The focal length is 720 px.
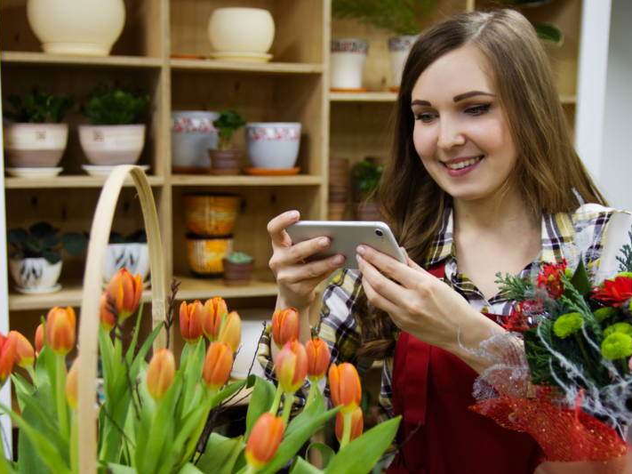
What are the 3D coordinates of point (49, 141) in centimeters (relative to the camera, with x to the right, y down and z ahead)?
(-75, -27, 200)

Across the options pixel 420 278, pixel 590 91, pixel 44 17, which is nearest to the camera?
pixel 420 278

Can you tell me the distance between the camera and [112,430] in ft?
2.17

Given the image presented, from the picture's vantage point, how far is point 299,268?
3.80ft

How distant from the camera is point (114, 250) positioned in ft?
6.85

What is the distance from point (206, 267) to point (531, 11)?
153cm

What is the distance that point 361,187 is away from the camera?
2.45 m

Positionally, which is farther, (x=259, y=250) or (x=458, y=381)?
(x=259, y=250)

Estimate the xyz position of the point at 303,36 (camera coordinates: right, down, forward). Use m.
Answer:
(-0.04, -0.65, 2.31)

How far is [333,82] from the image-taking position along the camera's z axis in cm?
233

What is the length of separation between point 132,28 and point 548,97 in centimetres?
148

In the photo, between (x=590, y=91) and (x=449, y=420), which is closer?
(x=449, y=420)

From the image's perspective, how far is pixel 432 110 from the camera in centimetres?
129

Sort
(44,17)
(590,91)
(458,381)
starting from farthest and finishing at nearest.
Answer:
(590,91) > (44,17) > (458,381)

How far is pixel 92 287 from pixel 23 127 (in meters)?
1.58

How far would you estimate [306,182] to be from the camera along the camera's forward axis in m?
2.25

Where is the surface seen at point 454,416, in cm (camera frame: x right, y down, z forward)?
(24, 31, 123)

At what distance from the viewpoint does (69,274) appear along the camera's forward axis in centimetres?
232

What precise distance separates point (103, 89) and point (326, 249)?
1286 mm

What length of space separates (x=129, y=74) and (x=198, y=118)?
0.31m

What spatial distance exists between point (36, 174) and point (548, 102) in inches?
54.6

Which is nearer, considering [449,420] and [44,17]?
[449,420]

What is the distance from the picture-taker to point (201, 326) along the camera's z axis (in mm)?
723
